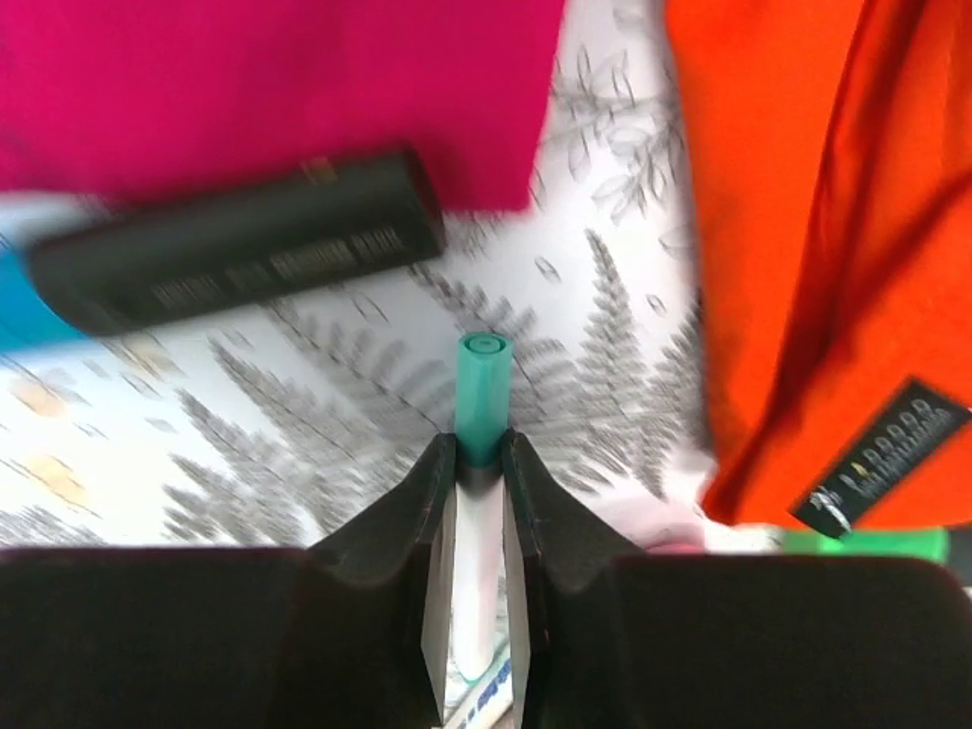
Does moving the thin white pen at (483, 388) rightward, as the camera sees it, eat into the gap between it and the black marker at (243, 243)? No.
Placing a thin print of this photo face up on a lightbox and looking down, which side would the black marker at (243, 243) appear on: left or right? Left.
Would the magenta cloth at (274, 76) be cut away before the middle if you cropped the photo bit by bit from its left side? Yes.
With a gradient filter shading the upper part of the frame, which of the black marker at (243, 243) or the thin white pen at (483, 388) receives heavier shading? The black marker.
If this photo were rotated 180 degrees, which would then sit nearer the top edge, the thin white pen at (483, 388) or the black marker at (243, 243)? The thin white pen.
